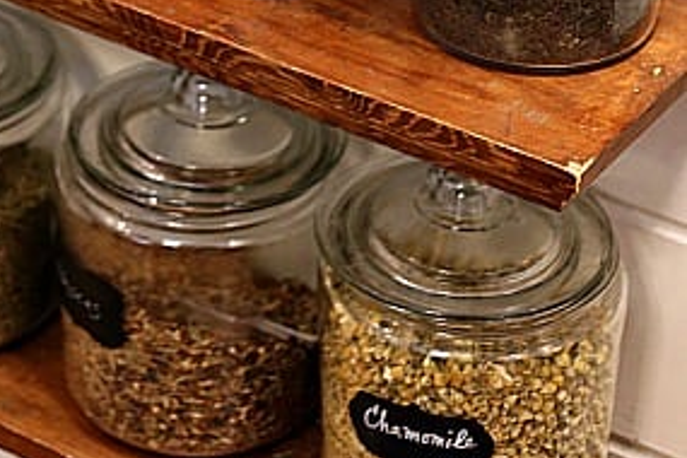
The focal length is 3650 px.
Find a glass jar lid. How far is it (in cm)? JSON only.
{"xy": [464, 247], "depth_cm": 189.3}
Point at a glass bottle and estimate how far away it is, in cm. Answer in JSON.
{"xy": [189, 261], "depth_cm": 195.6}
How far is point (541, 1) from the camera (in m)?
1.765
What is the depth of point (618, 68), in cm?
178.7
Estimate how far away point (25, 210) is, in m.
2.079
